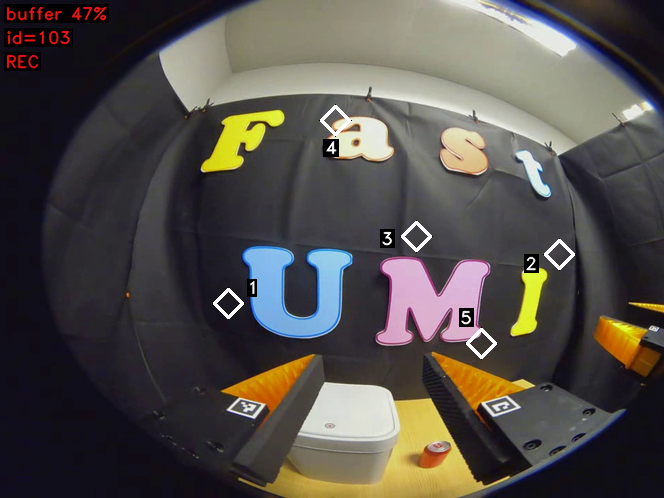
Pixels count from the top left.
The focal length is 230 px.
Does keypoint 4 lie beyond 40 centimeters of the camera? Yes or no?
Yes.
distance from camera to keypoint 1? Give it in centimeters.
Roughly 67.2 centimeters from the viewpoint.
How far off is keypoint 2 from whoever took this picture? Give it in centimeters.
It's roughly 51.3 centimeters from the lens.
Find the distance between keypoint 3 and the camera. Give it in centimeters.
Around 61.8 centimeters.
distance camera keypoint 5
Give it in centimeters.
56.7 centimeters or so.
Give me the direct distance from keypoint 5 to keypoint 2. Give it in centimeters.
It's about 52.4 centimeters.
